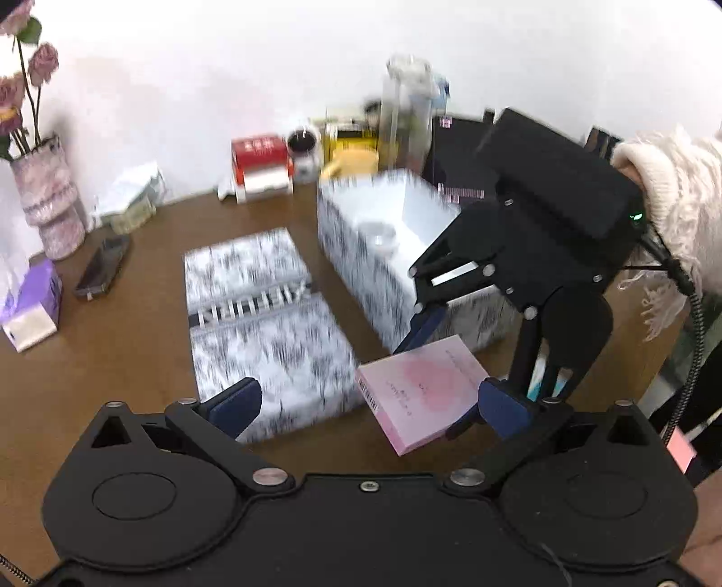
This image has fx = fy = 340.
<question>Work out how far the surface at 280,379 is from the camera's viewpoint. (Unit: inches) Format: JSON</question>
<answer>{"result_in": 11.9}</answer>
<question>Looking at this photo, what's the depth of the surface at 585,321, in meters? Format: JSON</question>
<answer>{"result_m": 0.166}</answer>
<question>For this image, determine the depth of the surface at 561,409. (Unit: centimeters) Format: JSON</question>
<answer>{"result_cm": 8.4}</answer>
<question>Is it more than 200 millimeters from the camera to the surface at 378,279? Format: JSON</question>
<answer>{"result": true}</answer>
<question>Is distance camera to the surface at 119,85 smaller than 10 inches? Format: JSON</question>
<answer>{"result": false}</answer>
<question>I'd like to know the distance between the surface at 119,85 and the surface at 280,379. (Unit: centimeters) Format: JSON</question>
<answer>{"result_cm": 65.0}</answer>
